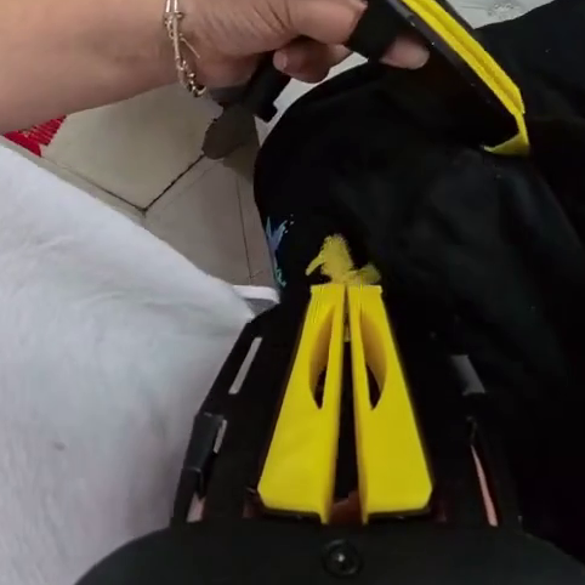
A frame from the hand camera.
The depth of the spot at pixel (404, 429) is 2.7 in.
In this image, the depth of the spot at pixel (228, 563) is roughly 1.7 in.
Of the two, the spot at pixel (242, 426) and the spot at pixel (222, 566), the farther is the spot at pixel (242, 426).
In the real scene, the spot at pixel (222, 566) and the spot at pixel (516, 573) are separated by 1.9 in, point to point.
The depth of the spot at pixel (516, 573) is 1.4 in.
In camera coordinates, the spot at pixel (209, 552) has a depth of 1.8 in.
